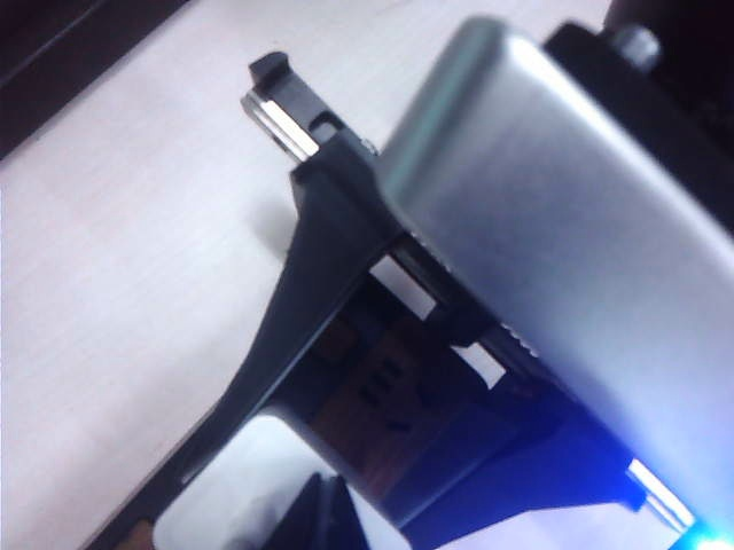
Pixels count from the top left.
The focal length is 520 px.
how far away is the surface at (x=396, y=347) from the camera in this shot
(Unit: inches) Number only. 5.4
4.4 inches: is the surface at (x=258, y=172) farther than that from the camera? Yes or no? yes
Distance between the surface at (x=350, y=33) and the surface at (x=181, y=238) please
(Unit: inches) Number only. 4.1
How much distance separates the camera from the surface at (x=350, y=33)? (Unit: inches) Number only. 8.1
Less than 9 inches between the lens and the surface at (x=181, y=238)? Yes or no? yes
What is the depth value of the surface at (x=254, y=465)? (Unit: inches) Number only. 3.6
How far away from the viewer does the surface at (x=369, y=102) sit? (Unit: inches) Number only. 8.1
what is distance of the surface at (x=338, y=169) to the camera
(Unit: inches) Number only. 4.3
